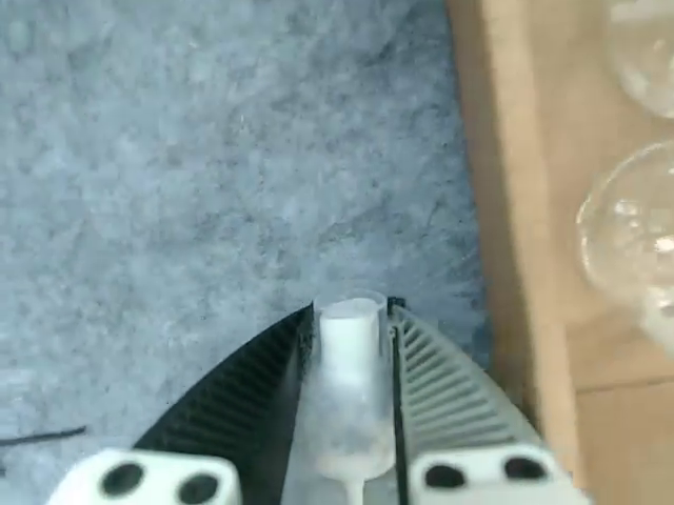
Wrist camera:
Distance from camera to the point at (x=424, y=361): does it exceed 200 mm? No.
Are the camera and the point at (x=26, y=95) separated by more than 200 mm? No.
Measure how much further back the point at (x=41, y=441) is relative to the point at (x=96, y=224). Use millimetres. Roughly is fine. 27 mm.
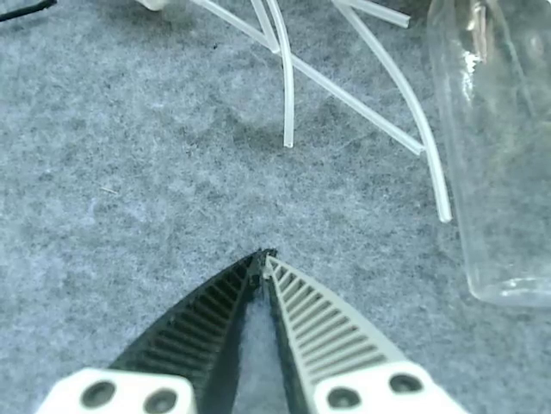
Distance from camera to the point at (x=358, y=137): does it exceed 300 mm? No.
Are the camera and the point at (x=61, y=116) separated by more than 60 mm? Yes.
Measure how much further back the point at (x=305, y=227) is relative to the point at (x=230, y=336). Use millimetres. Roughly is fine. 32 mm.
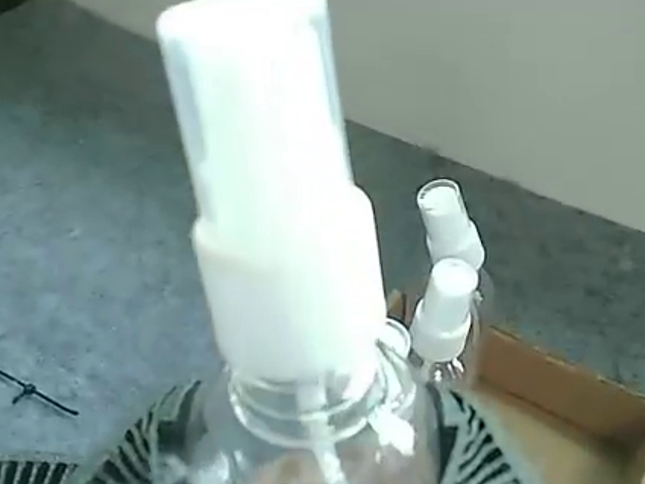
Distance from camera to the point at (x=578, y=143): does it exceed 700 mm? No.
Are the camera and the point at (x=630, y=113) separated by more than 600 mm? No.
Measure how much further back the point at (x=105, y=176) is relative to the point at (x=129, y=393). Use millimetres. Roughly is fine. 123 mm.
